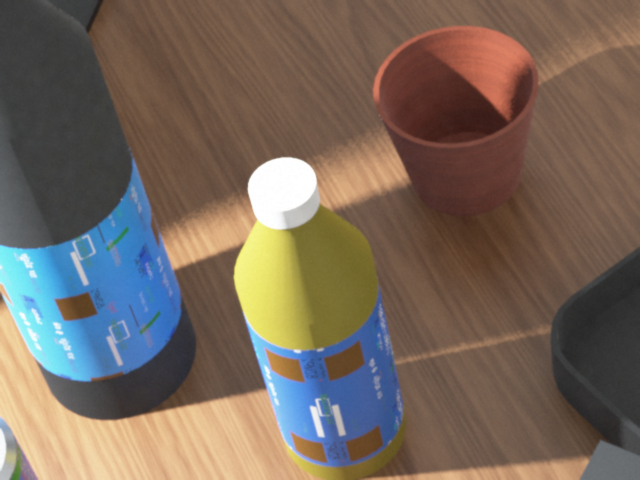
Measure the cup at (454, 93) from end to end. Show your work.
Actual span ≈ 10.6 cm
Edges: (432, 208), (467, 26)
Span in the image = √((467 - 432)² + (208 - 26)²) = 185 px
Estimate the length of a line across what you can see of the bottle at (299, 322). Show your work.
Actual span ≈ 6.4 cm
Edges: (250, 333), (382, 305)
Span in the image = √((382 - 250)² + (333 - 305)²) = 135 px
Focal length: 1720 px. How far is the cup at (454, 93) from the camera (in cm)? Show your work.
Depth = focal length × actual span / span in the image = 1720 × 10.6 / 185 = 98.6 cm
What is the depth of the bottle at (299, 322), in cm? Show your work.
Depth = focal length × actual span / span in the image = 1720 × 6.4 / 135 = 81.5 cm
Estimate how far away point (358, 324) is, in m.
0.803
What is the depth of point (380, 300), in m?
0.823
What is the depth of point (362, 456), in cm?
88.1
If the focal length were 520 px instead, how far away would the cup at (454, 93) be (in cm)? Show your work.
Depth = focal length × actual span / span in the image = 520 × 10.6 / 185 = 29.8 cm
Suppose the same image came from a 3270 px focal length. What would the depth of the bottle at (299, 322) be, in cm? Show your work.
Depth = focal length × actual span / span in the image = 3270 × 6.4 / 135 = 155.0 cm
